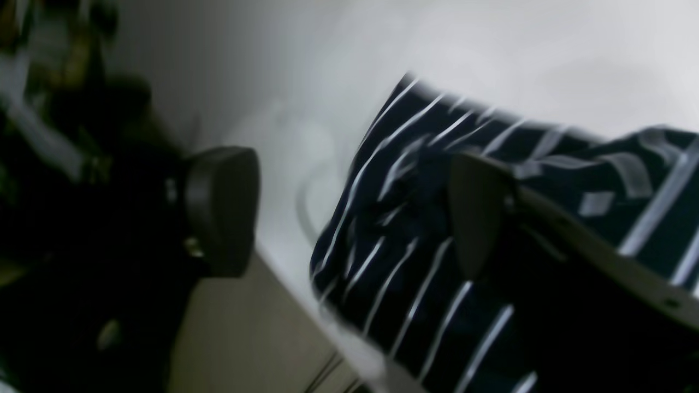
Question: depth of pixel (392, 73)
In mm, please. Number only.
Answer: 290

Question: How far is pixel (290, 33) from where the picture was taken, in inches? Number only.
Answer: 14

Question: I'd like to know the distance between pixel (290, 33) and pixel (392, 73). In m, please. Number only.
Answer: 0.16

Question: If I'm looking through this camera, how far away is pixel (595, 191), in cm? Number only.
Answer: 20

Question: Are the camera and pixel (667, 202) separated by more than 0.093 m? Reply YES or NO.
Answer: YES

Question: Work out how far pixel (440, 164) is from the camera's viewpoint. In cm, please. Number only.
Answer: 24

